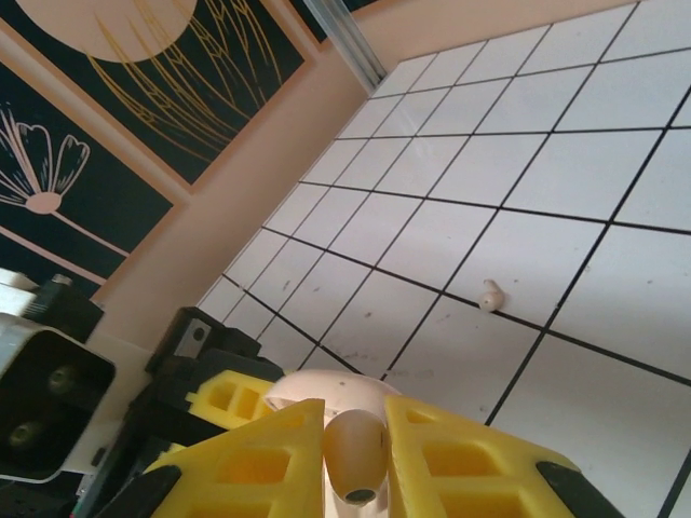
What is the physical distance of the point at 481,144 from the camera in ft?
1.575

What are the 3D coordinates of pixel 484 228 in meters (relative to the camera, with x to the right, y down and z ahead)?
(0.130, -0.033, 0.398)

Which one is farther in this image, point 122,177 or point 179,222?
point 179,222

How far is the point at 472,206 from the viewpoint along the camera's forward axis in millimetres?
425

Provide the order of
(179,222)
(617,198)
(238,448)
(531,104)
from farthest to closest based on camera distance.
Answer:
(179,222)
(531,104)
(617,198)
(238,448)

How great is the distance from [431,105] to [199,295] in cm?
49.4

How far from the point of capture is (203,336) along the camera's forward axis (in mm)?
200

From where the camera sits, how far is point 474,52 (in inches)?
24.61

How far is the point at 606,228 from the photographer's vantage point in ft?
1.052

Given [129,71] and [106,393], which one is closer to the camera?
[106,393]

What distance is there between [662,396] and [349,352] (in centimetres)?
24.3

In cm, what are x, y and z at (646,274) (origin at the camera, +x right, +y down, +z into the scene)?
(20.0, 0.7, 28.1)

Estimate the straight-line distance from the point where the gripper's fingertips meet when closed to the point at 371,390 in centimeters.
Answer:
2.3

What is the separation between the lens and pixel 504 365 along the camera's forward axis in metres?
0.303

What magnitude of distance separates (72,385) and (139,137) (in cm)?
60.6

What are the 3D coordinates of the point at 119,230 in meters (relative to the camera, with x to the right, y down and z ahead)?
(-0.353, -0.052, 0.662)

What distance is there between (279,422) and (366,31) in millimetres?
830

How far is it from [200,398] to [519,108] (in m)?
0.461

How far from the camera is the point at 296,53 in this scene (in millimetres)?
759

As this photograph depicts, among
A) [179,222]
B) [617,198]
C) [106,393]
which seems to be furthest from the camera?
[179,222]

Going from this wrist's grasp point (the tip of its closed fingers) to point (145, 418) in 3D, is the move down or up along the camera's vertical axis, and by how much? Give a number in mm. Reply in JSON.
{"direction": "down", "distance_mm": 27}

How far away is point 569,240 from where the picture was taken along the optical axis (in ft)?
1.092

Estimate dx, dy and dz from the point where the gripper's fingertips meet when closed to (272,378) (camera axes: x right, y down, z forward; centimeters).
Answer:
(-2.9, 0.8, 6.5)

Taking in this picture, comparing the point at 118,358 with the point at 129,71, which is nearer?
the point at 118,358

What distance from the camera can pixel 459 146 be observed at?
1.653 feet

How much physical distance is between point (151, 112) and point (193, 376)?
607mm

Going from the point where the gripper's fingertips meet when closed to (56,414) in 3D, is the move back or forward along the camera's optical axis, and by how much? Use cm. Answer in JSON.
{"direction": "forward", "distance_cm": 4.4}
